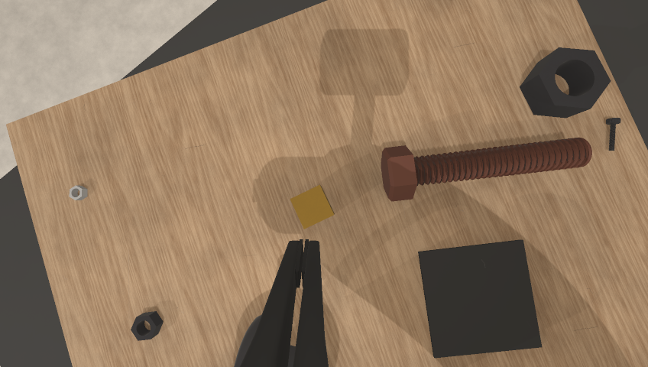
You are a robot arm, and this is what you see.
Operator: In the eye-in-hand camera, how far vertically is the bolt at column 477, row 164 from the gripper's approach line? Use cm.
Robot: 1.1 cm up
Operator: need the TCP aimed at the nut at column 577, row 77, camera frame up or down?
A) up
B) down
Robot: A
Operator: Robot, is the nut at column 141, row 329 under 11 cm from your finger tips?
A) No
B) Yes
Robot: A
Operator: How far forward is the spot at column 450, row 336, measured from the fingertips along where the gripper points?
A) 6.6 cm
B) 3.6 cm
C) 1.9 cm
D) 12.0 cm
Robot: B
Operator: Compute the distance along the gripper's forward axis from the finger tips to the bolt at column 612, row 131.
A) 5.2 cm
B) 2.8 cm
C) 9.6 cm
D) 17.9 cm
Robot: C
